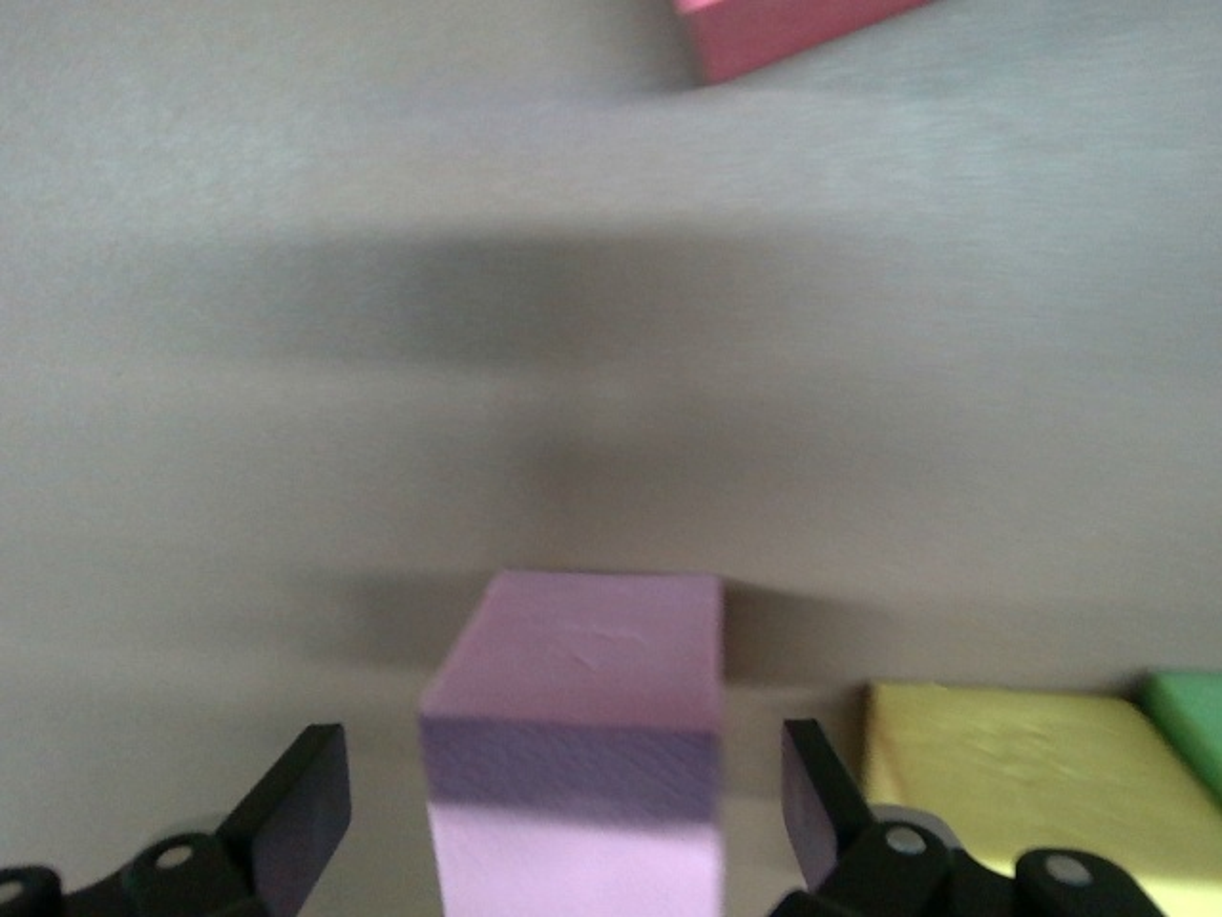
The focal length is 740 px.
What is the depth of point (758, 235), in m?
0.16
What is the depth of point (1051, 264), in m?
0.15
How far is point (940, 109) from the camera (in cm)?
14.8
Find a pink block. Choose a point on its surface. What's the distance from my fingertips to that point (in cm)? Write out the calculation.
Where the fingertips would meet: pixel (566, 730), depth ≈ 16.4 cm
Pink block: pixel (569, 711), depth ≈ 13.4 cm
Forward = object depth − fingertip depth = 13.4 − 16.4 = -3.0 cm
Right of the fingertips ≈ 0.3 cm
Down from the fingertips ≈ -1.4 cm
Straight-line distance = √(forward² + right² + down²) = √((-3.0)² + 0.3² + (-1.4)²) = 3.3 cm
